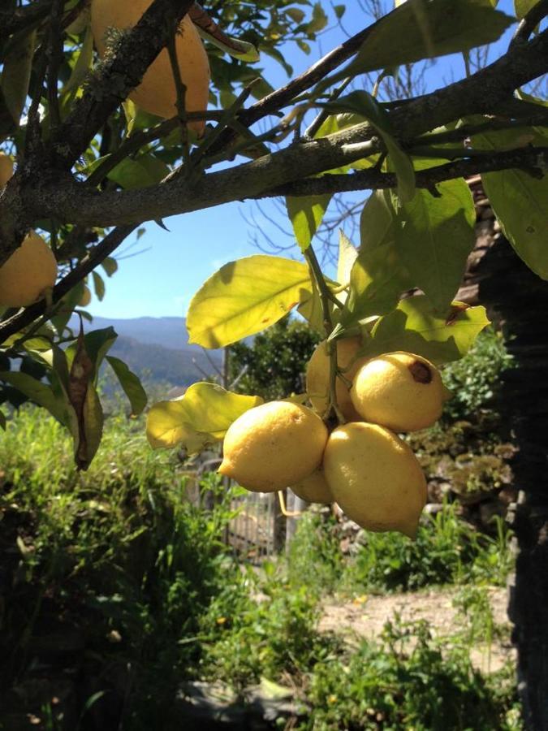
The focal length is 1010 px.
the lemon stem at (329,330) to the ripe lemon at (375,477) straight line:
0.127 metres
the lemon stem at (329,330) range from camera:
0.709 metres
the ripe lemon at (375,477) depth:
0.628 metres
